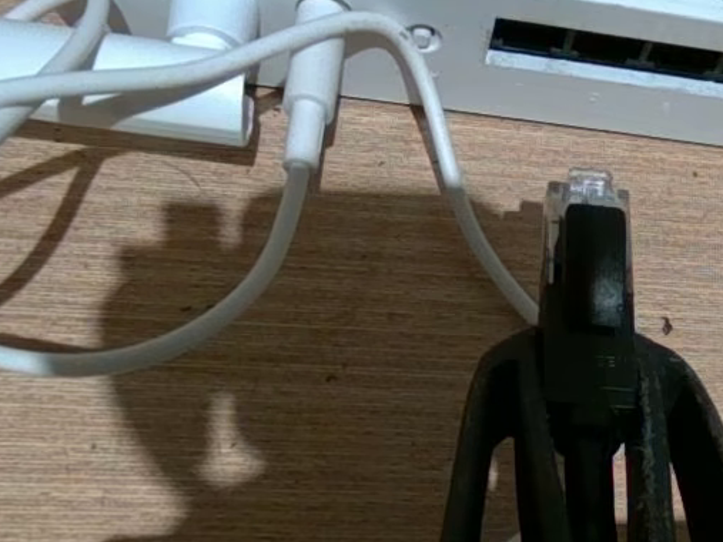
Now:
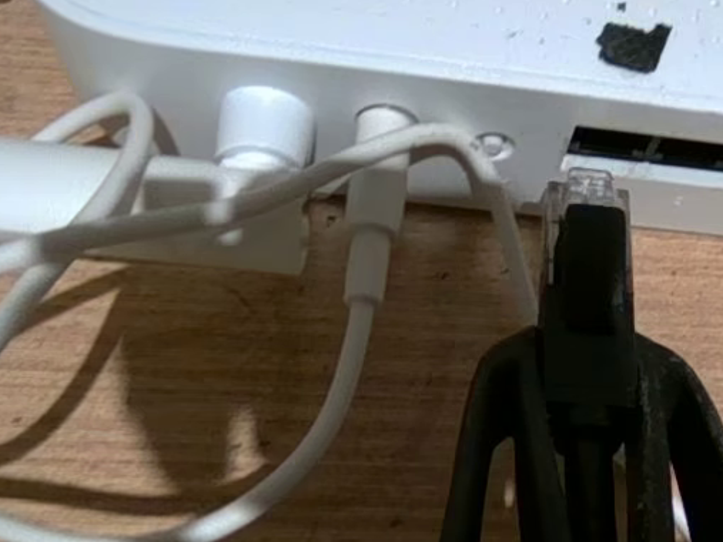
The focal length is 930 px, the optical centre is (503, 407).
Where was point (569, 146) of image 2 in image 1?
[492, 41]
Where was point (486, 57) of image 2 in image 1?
out of view
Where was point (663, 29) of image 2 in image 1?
out of view
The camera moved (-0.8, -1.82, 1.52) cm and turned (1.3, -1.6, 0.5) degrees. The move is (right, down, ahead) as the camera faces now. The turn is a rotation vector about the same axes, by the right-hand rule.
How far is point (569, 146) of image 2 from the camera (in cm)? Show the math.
Match in image 1: (492, 41)
Lens distortion: small
Corrected for the turn = (492, 41) rotated by (-1.3, 1.6, -0.5) degrees = (515, 65)
Shift in y = 65 - 146 = -81 px
Pixels from centre = 65 - 407 = -342 px
Depth = (focal length · move down - pixels from centre · move ahead) / shift = (930 · (-1.82) - (-342) · 1.52) / (-81) = (-1692.6 - (-519.84)) / (-81) = -1172.76 / (-81) = 14.5 cm
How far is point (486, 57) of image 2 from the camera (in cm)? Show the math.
Match in image 1: out of view, so can't triangulate
Depth ≈ 12.5 cm
